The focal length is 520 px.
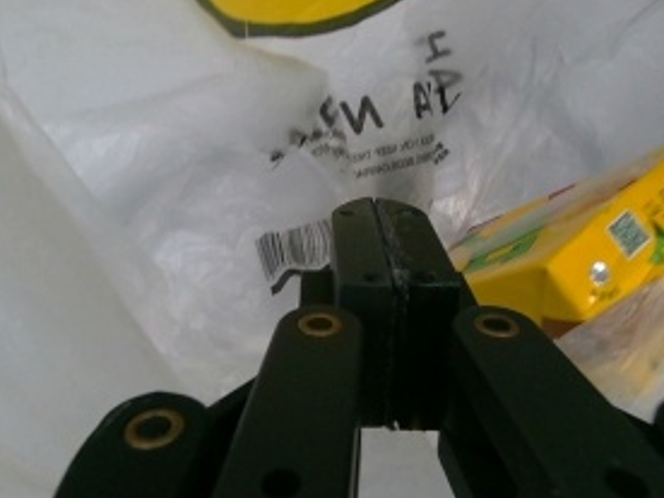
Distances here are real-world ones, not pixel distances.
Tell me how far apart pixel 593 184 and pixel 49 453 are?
0.20 metres

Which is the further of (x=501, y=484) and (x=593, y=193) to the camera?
(x=593, y=193)

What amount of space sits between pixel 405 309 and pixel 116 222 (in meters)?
0.15

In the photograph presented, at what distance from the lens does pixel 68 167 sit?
7.91 inches

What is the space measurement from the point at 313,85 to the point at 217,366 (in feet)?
0.37

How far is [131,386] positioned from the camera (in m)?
0.19

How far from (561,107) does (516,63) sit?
1.24 inches

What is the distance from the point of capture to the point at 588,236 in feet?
0.42

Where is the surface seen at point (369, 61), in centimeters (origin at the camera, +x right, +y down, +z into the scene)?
(1.5, -7.4, 20.5)

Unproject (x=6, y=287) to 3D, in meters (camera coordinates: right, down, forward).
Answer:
(-0.119, 0.014, 0.187)

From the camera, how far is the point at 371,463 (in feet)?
0.68

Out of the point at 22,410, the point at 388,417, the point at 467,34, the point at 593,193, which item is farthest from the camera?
the point at 467,34

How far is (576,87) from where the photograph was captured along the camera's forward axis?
10.03 inches

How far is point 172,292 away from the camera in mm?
201

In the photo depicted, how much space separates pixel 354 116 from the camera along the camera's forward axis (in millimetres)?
208

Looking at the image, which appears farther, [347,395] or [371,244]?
[371,244]

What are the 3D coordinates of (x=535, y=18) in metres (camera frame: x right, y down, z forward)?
(0.098, -0.111, 0.249)

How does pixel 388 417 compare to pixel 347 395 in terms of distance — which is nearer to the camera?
pixel 347 395

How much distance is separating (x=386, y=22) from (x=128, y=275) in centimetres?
14.0

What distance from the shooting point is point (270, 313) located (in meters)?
0.21

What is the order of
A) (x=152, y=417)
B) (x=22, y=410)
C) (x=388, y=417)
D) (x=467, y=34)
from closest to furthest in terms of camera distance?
(x=152, y=417) < (x=388, y=417) < (x=22, y=410) < (x=467, y=34)

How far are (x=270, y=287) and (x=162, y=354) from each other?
48mm

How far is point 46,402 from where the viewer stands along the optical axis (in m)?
0.18
